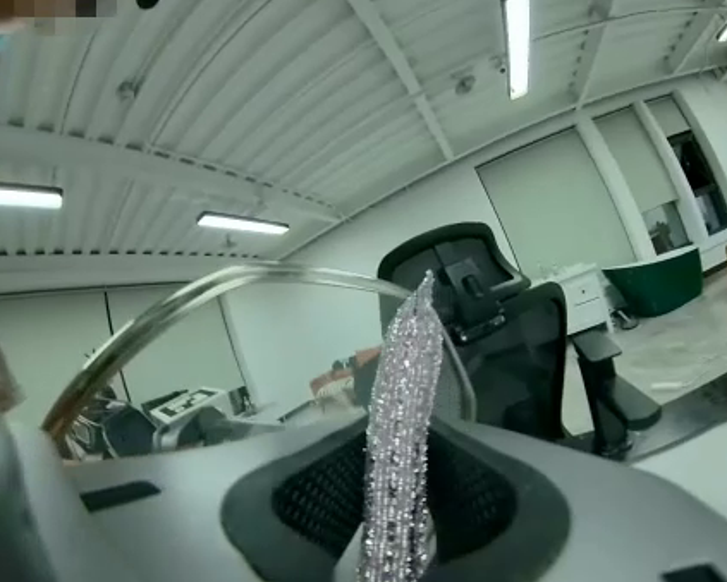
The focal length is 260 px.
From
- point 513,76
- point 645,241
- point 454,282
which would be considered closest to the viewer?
point 454,282

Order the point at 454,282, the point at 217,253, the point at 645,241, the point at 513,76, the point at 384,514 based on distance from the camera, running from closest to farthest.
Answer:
the point at 384,514
the point at 454,282
the point at 513,76
the point at 645,241
the point at 217,253

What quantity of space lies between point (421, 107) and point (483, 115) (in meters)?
1.097

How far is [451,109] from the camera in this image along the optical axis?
7.749ft

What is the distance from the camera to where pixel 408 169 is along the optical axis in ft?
11.300

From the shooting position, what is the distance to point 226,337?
417.8 cm

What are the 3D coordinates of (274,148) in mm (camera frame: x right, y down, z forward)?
(-898, -1369, 2326)

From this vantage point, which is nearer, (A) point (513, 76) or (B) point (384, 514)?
(B) point (384, 514)

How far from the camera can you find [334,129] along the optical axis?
2.326 meters

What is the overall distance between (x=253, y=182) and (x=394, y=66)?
6.239ft

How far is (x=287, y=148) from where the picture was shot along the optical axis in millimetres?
2390

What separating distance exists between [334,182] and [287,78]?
68.03 inches

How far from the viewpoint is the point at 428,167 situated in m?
3.301

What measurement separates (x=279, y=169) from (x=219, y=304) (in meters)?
2.660

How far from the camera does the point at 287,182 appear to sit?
2992 mm

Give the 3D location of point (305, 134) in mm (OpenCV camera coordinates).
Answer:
(-594, -1485, 2281)

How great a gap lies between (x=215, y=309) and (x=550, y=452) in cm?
481.4

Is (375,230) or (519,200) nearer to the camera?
(519,200)

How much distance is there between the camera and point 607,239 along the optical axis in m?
2.426

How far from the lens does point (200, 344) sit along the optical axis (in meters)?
3.755

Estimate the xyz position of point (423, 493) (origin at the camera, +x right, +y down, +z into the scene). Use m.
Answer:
(0.019, 0.074, 0.079)

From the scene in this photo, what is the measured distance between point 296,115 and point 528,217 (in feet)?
9.644

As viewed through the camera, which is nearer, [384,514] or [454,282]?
[384,514]
